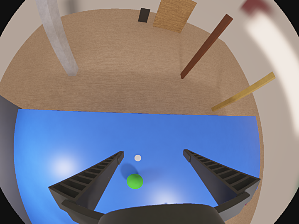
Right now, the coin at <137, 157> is 22.5 centimetres from the gripper tips.
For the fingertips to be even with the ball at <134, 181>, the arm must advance 12.0 centimetres.
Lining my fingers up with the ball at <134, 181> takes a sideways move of 5.4 centimetres left.
